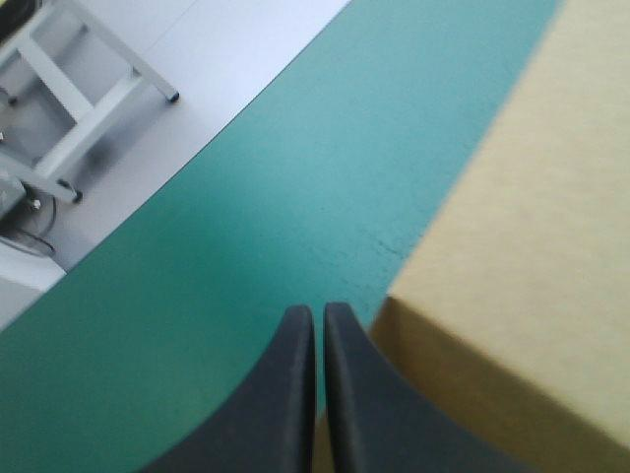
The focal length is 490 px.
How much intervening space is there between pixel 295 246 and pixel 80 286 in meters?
0.281

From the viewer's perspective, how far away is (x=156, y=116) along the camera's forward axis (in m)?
1.626

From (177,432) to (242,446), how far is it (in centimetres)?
42.8

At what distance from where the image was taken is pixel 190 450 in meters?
0.063

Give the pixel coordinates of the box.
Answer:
(512, 246)

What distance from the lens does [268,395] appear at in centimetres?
7.8

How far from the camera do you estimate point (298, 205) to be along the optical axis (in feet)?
1.636

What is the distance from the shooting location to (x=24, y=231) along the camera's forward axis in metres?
1.644

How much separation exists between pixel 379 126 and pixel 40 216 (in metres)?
1.509

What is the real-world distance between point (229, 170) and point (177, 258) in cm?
11.5

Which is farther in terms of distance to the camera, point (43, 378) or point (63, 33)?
point (63, 33)

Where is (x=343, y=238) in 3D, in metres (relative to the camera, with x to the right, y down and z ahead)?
(0.030, 0.025, 0.460)

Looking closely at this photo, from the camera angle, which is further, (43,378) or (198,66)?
(198,66)

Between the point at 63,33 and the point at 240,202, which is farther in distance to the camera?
the point at 63,33

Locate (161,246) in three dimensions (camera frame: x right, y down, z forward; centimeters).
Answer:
(-16.9, 3.9, 55.3)

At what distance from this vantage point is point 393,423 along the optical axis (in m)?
0.069

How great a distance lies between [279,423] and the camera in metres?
0.070

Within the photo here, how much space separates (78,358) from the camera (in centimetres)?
52.9
